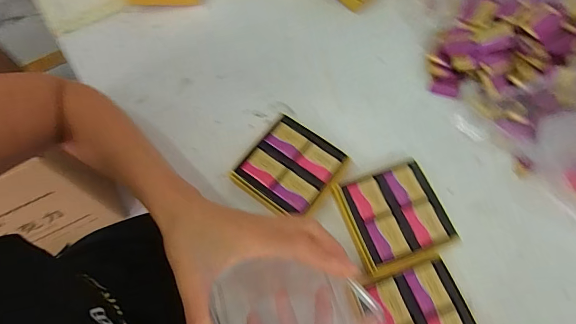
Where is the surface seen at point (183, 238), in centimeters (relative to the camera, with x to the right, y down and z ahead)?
(-8.1, 6.0, 27.8)

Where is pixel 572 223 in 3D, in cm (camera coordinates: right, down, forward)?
(30.7, 6.6, 38.3)

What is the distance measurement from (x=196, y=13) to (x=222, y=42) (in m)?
0.07

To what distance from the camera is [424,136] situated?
0.43 meters

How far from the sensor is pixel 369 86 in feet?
1.53

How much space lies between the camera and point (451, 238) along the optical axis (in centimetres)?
35.2

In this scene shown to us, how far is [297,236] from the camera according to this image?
26.4 cm

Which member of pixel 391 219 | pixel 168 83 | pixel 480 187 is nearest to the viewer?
pixel 391 219

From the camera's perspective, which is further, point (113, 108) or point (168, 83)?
point (168, 83)

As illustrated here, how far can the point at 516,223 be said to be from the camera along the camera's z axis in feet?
1.27

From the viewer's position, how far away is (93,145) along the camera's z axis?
342 millimetres

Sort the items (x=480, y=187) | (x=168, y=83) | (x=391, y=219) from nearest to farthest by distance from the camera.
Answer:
(x=391, y=219)
(x=480, y=187)
(x=168, y=83)

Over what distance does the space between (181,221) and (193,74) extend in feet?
0.80

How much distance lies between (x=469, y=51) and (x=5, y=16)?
7.084 feet

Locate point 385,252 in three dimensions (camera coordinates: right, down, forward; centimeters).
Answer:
(9.5, 8.8, 34.8)

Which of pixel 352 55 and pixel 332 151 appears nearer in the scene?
pixel 332 151

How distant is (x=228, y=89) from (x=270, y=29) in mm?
111

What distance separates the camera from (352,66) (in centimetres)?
47.9

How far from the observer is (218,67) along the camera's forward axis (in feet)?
1.56

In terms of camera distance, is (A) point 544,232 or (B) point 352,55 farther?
(B) point 352,55

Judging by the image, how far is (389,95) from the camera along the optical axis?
45.8 centimetres

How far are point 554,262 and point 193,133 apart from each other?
0.43m

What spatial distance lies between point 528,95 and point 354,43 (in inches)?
8.72
